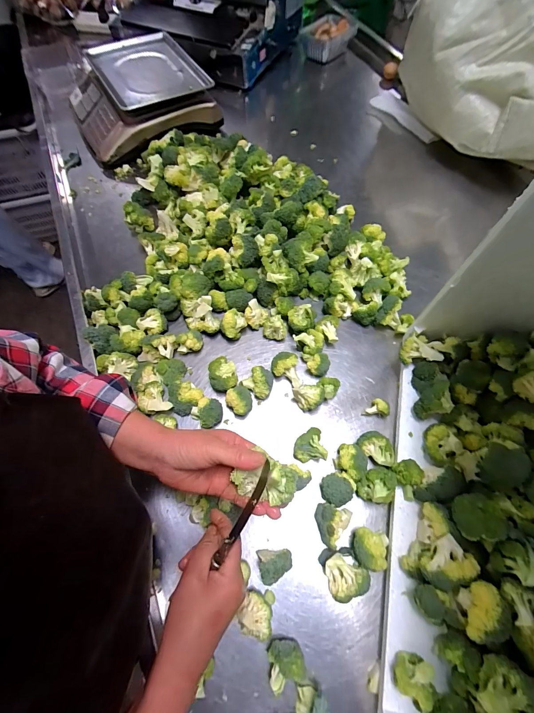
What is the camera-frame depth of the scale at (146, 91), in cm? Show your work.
Opposite edges: (78, 125), (211, 78)
Real size parallel to the image plane ≈ 36.6 cm
Size in pixels = √((211 - 78)² + (125 - 78)²) = 141 px
Focal length ≈ 310 px
Depth = focal length × real size / size in pixels = 310 × 36.6 / 141 = 80.5 cm
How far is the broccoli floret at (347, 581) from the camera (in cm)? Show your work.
Opposite edges: (339, 552), (339, 603)
Real size parallel to the image plane ≈ 6.7 cm
Size in pixels = 603 - 552 = 51 px
Depth = focal length × real size / size in pixels = 310 × 6.7 / 51 = 40.7 cm
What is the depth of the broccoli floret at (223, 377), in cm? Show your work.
Opposite edges: (222, 356), (222, 393)
Real size parallel to the image plane ≈ 6.5 cm
Size in pixels = 393 - 356 = 37 px
Depth = focal length × real size / size in pixels = 310 × 6.5 / 37 = 54.5 cm
